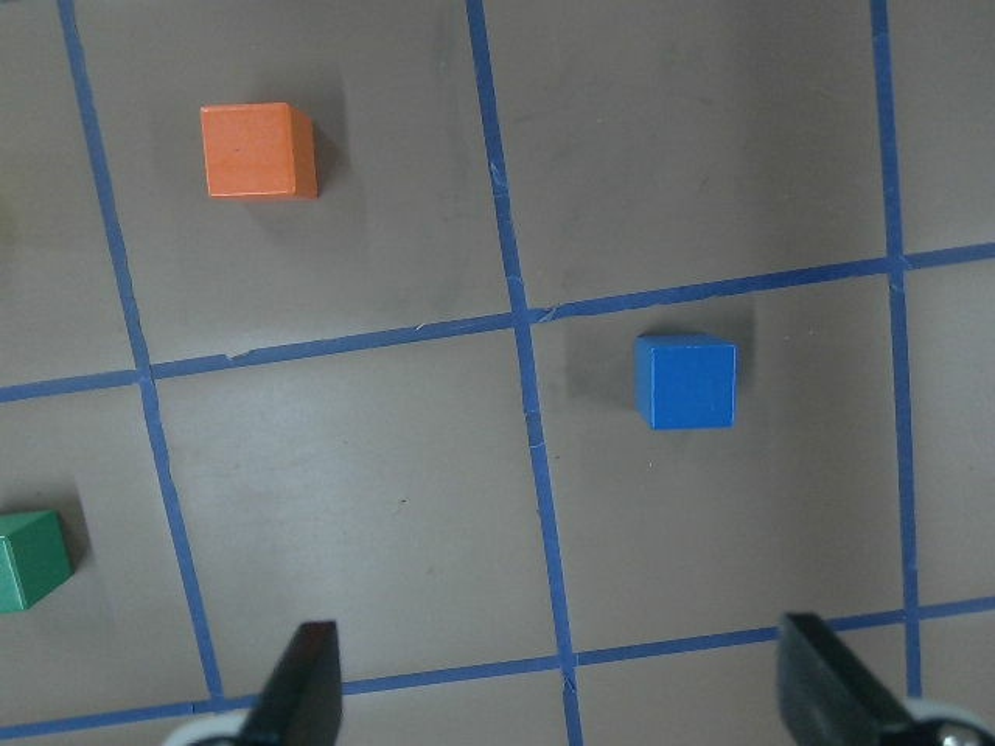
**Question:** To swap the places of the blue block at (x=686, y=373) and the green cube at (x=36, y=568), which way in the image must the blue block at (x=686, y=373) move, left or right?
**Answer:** left

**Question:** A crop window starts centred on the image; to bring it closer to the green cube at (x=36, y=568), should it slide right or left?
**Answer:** left

